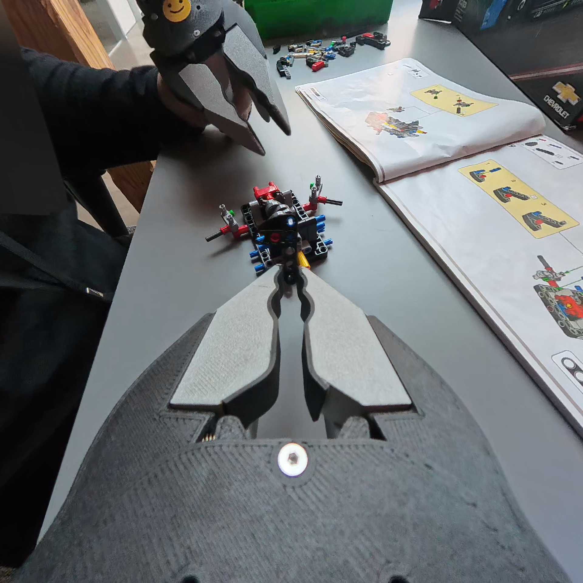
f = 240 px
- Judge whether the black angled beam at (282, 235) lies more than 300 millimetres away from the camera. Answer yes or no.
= No
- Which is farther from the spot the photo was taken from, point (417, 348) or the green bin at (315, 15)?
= green bin at (315, 15)
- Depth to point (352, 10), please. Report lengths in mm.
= 474
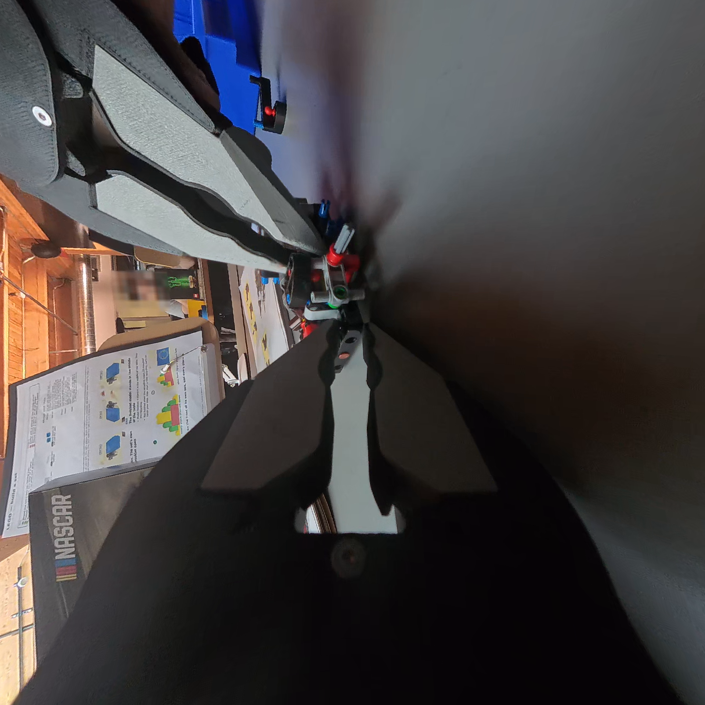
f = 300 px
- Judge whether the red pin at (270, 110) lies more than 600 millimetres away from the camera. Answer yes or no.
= No
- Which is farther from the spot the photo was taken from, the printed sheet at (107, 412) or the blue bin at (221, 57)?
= printed sheet
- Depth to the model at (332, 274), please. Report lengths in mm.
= 132
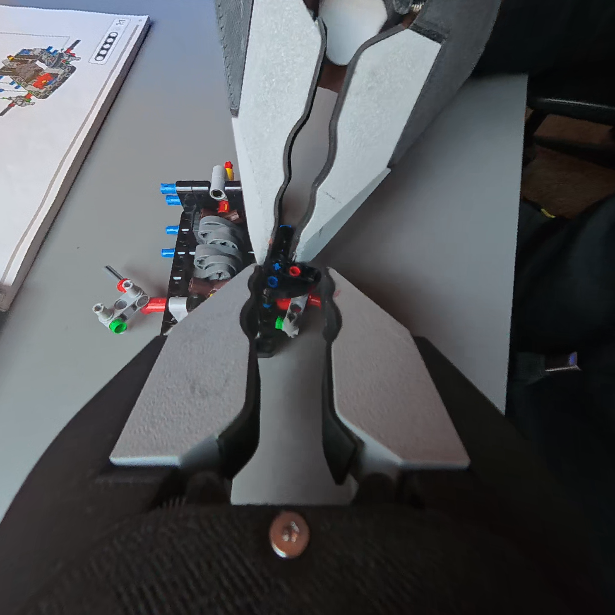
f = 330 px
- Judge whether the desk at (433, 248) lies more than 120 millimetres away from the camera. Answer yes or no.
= Yes
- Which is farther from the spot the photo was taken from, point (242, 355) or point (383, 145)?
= point (383, 145)
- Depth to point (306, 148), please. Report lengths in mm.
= 226
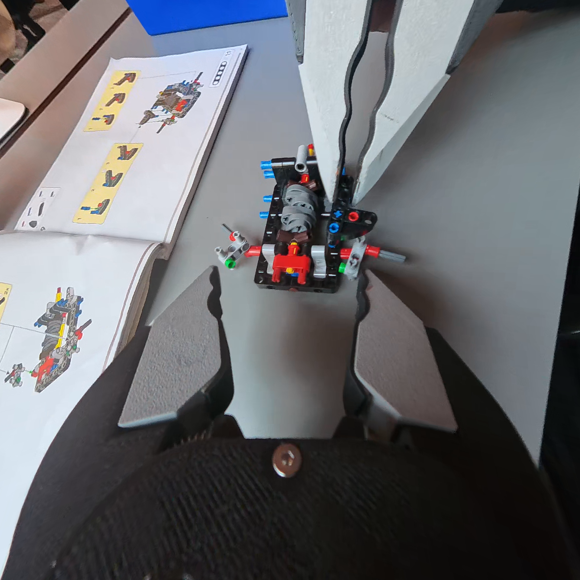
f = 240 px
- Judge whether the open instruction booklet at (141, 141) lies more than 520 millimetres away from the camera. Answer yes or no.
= No
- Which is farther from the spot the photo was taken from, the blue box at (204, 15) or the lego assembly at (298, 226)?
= blue box
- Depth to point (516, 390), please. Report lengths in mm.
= 125
